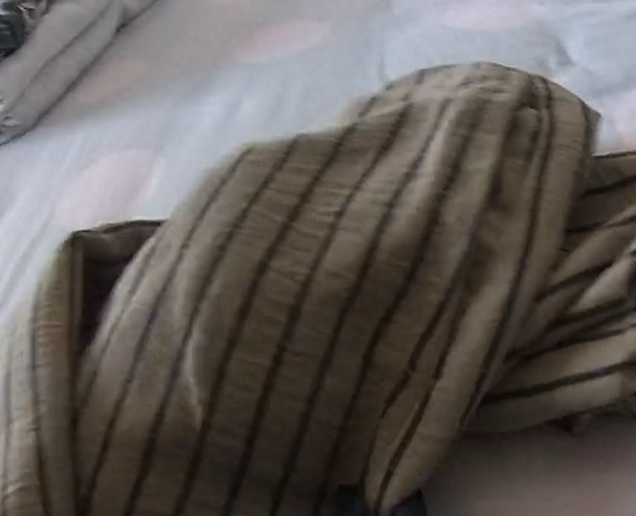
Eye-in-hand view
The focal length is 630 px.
I'd like to know which is nearer the camera: the spot at x=418, y=217 or the spot at x=248, y=37. Answer in a sentence.
Between the spot at x=418, y=217 and the spot at x=248, y=37, the one that comes first in depth is the spot at x=418, y=217.
Tell me the distance from the viewpoint to the spot at x=282, y=240. Measure in centimetres. Tell me briefly.
Measured from the camera, the spot at x=282, y=240 is 14.3cm away.
Need to know how much deeper the spot at x=169, y=0 is than the spot at x=216, y=190. Measure in centimetres. Answer in a sentence.
Relative to the camera, the spot at x=169, y=0 is deeper than the spot at x=216, y=190 by 51.1cm.
Is the spot at x=214, y=299 out past 30cm from the camera? Answer yes or no.
No
From where this photo was taken, how far away is the spot at x=327, y=429, in centimetres? Answer in a sentence.
From where the picture was taken, the spot at x=327, y=429 is about 13.2cm away.
how far is it the spot at x=216, y=190 to the spot at x=169, y=0
Measure in centimetres. Answer in a sentence.
The actual distance between the spot at x=216, y=190 and the spot at x=169, y=0 is close to 59.8cm.
